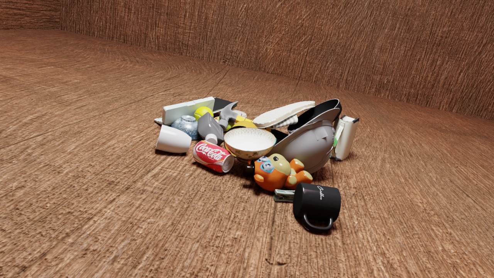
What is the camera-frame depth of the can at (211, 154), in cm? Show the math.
Opposite edges: (193, 147), (232, 165)
Actual size across the view ≈ 11.7 cm
Size in pixels = √((232 − 193)² + (165 − 147)²) = 43 px
Focal length ≈ 350 px
Depth = focal length × actual size / size in pixels = 350 × 11.7 / 43 = 95.2 cm
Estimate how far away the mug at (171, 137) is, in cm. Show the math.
Opposite edges: (158, 136), (190, 145)
Actual size across the view ≈ 9.6 cm
Size in pixels = √((190 − 158)² + (145 − 136)²) = 33 px
Depth = focal length × actual size / size in pixels = 350 × 9.6 / 33 = 101.8 cm
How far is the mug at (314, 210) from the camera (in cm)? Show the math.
Opposite edges: (316, 185), (316, 232)
Actual size across the view ≈ 10.7 cm
Size in pixels = 232 − 185 = 47 px
Depth = focal length × actual size / size in pixels = 350 × 10.7 / 47 = 79.7 cm
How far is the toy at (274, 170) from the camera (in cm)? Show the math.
Opposite edges: (245, 170), (304, 165)
Actual size across the view ≈ 15.2 cm
Size in pixels = √((304 − 245)² + (170 − 165)²) = 59 px
Depth = focal length × actual size / size in pixels = 350 × 15.2 / 59 = 90.2 cm
